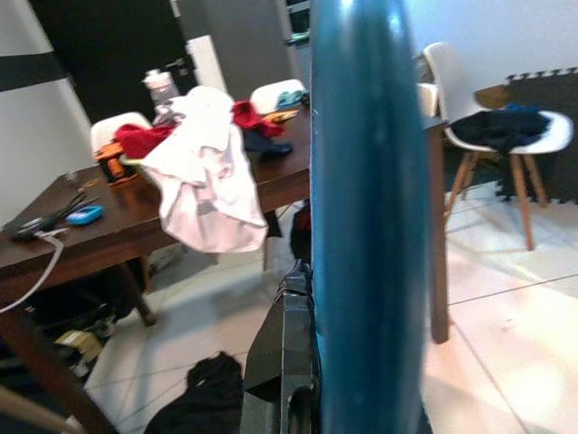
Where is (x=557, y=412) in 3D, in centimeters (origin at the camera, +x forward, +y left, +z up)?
(86.6, -63.1, -47.4)

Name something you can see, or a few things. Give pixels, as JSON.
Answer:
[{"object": "hanger", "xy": [368, 217]}]

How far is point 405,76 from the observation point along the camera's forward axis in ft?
0.156

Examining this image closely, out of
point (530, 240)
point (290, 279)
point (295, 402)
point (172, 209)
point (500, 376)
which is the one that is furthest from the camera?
point (530, 240)

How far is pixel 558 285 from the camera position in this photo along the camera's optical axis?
1.188 metres

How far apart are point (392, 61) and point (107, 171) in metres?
1.068

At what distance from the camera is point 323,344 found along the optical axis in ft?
0.199

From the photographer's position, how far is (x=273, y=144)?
818 millimetres

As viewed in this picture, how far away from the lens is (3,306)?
703mm

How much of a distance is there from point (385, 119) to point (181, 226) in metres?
0.703

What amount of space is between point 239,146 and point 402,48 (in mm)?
696

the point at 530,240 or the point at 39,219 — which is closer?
the point at 39,219

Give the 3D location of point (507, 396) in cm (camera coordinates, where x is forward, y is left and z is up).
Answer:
(92.5, -54.8, -46.7)

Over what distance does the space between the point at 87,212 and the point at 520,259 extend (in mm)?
1405

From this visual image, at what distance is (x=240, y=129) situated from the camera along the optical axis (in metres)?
0.764

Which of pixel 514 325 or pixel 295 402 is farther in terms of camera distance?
pixel 514 325

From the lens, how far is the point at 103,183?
41.19 inches

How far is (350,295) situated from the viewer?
0.177 feet
